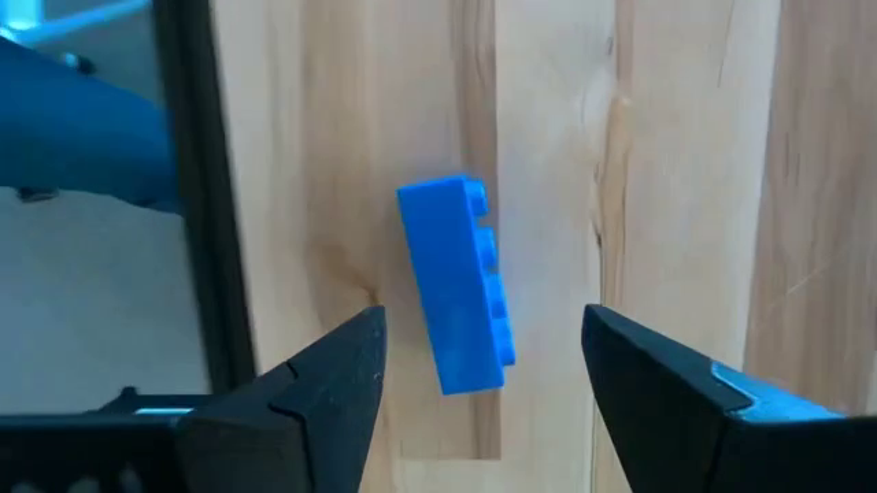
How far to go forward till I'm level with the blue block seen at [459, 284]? 2.2 centimetres
